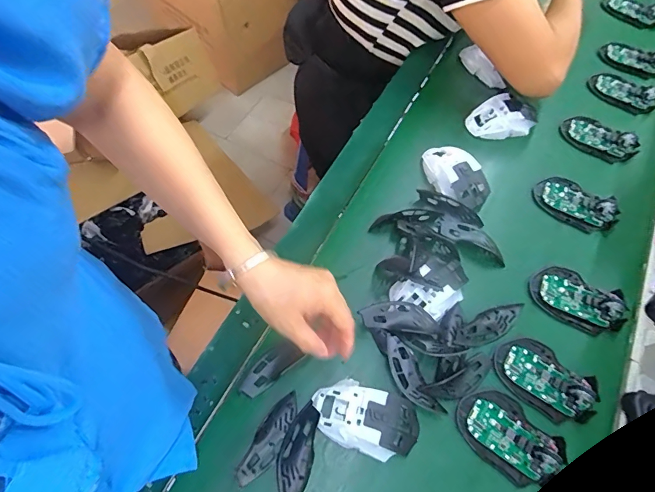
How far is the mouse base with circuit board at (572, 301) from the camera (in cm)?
53.4
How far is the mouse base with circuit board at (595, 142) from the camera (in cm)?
66.6
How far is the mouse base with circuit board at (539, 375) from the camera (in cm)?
48.6
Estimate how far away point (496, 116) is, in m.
0.66
